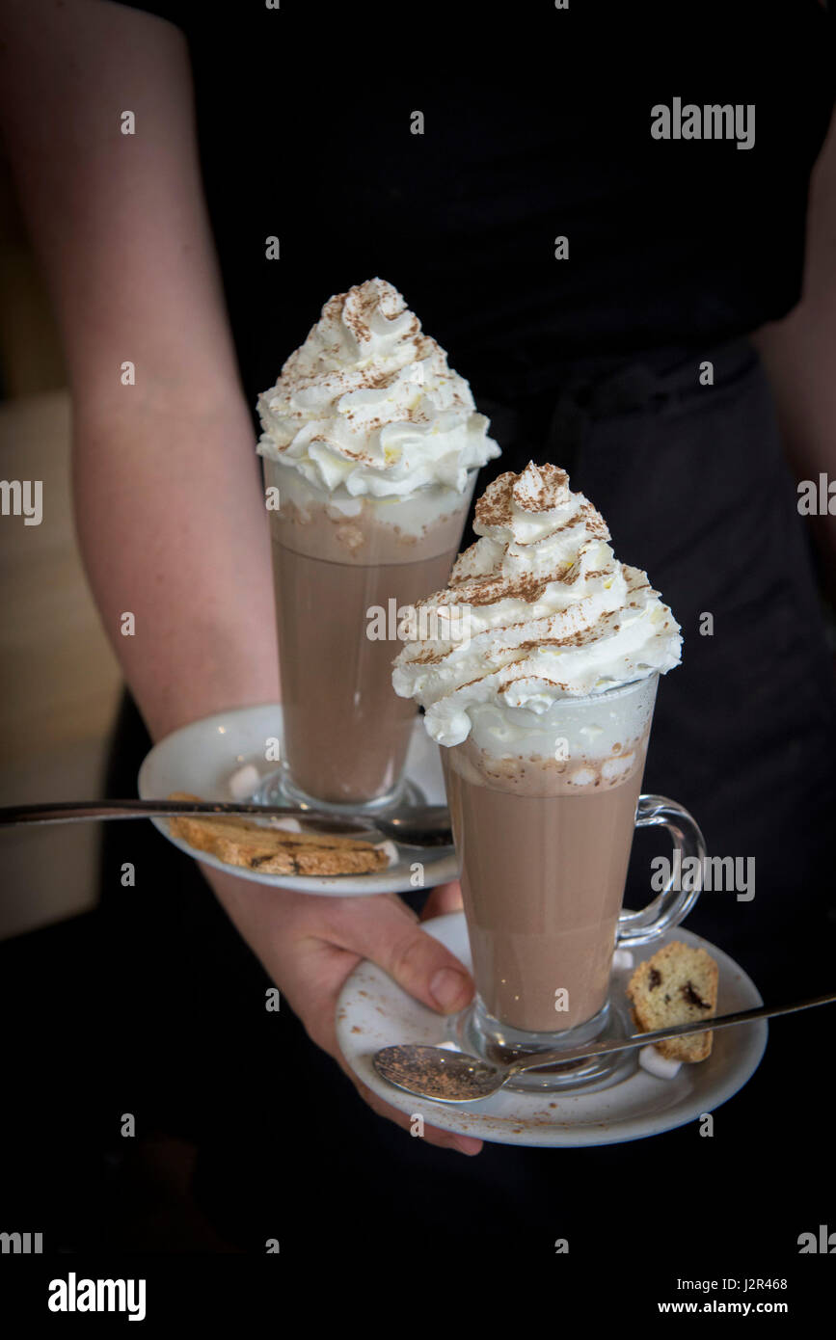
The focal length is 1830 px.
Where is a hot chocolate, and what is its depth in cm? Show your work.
Location: (542, 741)
Edges: (542, 1031), (546, 468)
Size in pixels = √((546 - 542)² + (1031 - 468)²) = 563 px
Real size ≈ 18.4 cm
Distance from the camera = focal length · real size / size in pixels = 1830 · 18.4 / 563 = 59.8 cm
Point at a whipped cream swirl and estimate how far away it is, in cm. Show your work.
Location: (535, 612)
Edges: (422, 704), (609, 549)
Size in pixels = √((609 - 422)² + (704 - 549)²) = 243 px
Real size ≈ 7.8 cm
Distance from the camera = focal length · real size / size in pixels = 1830 · 7.8 / 243 = 58.7 cm
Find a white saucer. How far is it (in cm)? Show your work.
Location: (570, 1110)
Edges: (340, 1041), (746, 1078)
Size in pixels = √((746 - 340)² + (1078 - 1041)²) = 408 px
Real size ≈ 13.4 cm
Distance from the camera = focal length · real size / size in pixels = 1830 · 13.4 / 408 = 60.1 cm
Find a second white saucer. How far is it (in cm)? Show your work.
Location: (245, 744)
Edges: (151, 749), (457, 865)
Size in pixels = √((457 - 151)² + (865 - 749)²) = 327 px
Real size ≈ 13.0 cm
Distance from the camera = focal length · real size / size in pixels = 1830 · 13.0 / 327 = 72.8 cm
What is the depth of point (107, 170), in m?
0.819
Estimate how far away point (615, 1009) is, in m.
0.661
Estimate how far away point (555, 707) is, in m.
0.569
